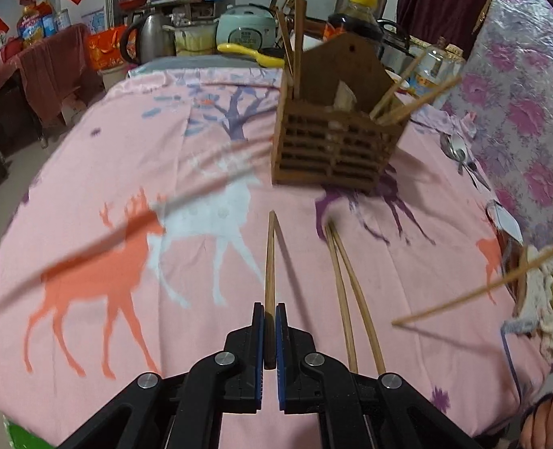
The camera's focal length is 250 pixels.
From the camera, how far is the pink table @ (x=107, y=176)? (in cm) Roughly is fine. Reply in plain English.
I'd estimate 29 centimeters.
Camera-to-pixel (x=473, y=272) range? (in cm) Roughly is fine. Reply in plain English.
Close to 28 centimeters.
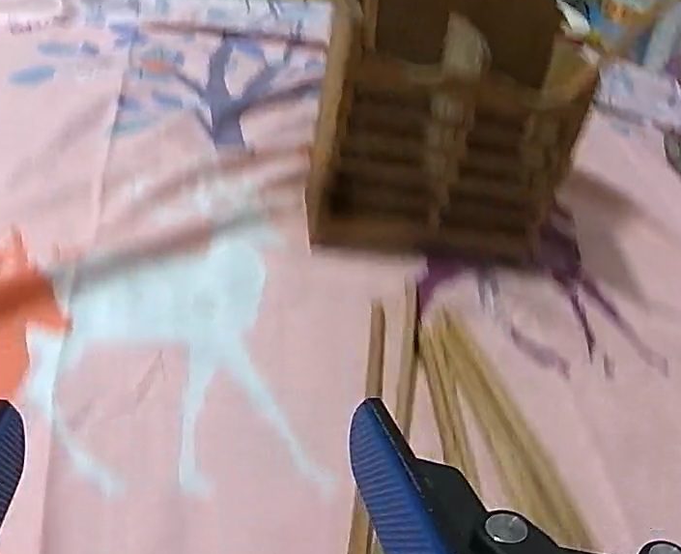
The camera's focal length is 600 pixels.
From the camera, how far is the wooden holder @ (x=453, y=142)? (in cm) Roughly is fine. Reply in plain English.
I'd estimate 31 centimeters.
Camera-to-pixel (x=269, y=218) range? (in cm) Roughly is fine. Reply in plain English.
Close to 35 centimeters.
